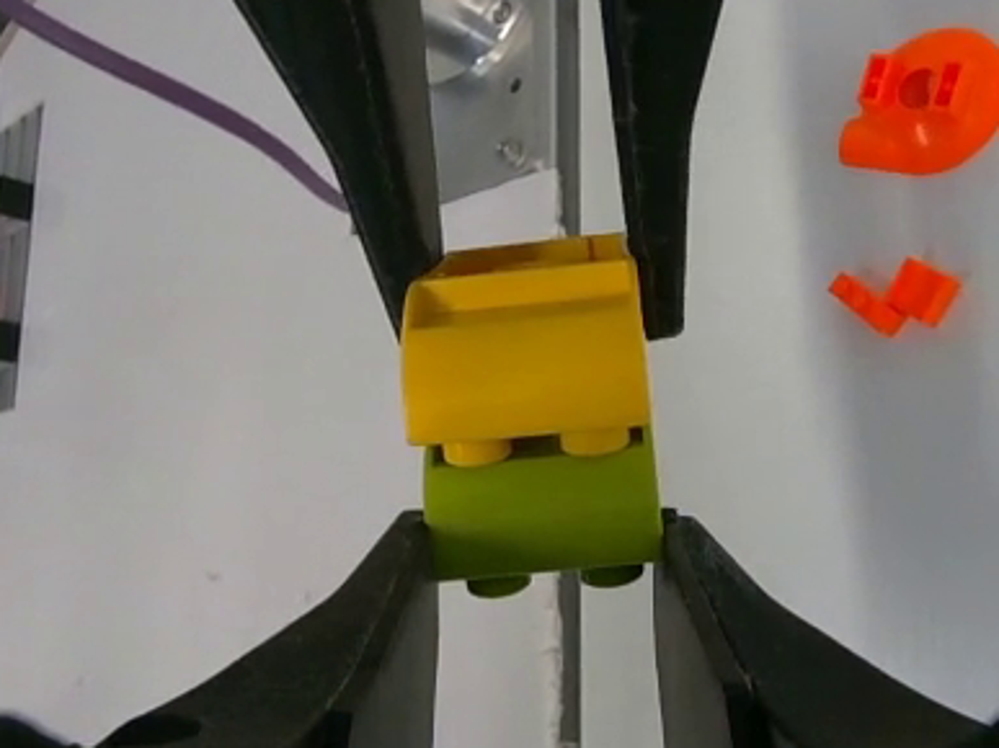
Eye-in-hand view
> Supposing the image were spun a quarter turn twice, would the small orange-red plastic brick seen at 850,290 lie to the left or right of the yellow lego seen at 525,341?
left
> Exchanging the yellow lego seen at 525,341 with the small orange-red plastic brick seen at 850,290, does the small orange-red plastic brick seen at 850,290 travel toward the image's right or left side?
left
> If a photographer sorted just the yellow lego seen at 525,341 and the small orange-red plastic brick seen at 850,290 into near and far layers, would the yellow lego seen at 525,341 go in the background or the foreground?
the foreground
